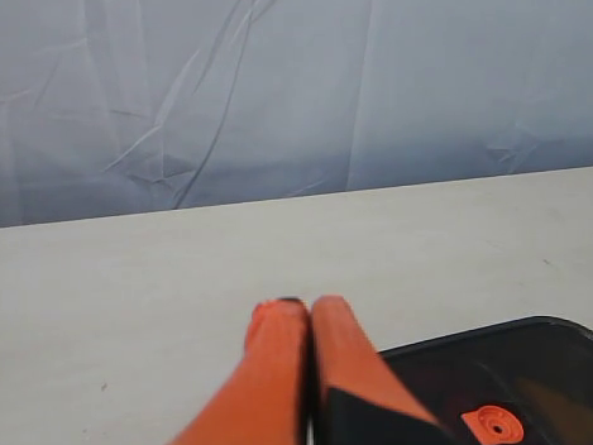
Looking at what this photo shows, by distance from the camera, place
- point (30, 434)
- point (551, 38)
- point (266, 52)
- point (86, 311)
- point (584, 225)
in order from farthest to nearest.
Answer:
point (551, 38)
point (584, 225)
point (266, 52)
point (86, 311)
point (30, 434)

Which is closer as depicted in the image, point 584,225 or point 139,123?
point 139,123

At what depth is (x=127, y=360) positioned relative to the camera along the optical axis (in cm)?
49.8

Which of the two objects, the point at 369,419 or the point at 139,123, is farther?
the point at 139,123

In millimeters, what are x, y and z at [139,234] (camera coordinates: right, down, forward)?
(-161, 12, 642)

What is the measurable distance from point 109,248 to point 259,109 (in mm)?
242

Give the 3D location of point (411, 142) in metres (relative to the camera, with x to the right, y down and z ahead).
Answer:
(0.156, -0.109, 0.838)

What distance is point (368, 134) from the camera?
808mm

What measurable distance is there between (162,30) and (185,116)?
0.104 meters

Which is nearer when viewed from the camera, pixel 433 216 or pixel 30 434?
pixel 30 434

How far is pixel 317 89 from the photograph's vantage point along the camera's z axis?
74.3cm

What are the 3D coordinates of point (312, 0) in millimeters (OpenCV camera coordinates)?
(18, -246, 675)

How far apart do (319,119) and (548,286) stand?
0.324m

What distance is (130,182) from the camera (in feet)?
2.405

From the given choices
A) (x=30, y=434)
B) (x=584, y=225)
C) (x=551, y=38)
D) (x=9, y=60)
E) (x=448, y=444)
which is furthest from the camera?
(x=551, y=38)

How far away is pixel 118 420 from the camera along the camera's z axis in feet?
1.484

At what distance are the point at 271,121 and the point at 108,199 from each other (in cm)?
21.3

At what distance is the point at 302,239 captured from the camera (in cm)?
66.7

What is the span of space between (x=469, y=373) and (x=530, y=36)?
0.535m

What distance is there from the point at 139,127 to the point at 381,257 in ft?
1.000

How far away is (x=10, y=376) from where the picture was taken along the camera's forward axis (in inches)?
18.65

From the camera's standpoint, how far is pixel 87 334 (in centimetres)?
51.7

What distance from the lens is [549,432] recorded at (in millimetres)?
409
